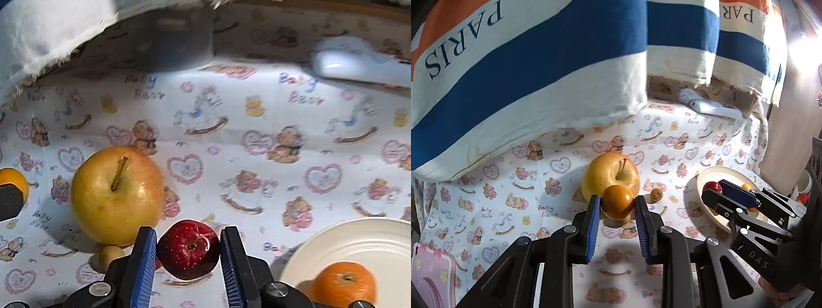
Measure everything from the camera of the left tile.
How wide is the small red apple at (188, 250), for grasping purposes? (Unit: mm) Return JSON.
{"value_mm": 26}
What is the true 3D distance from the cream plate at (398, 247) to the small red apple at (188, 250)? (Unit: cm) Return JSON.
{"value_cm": 21}
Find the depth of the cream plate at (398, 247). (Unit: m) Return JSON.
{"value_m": 0.20}
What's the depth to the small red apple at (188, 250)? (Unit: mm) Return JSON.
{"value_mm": 114}
